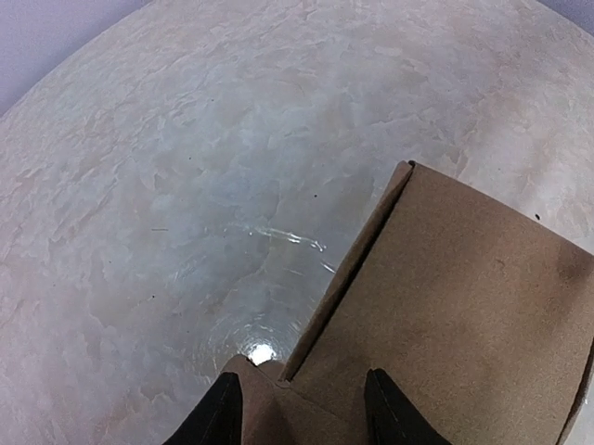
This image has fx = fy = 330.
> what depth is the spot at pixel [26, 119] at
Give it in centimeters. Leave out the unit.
30.7
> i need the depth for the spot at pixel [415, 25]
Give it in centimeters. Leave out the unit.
27.6
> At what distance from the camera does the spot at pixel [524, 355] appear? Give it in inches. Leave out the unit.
3.5
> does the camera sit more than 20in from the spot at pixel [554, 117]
no
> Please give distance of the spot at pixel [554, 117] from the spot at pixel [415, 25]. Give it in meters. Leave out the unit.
0.163
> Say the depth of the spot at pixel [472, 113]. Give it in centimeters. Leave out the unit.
21.8
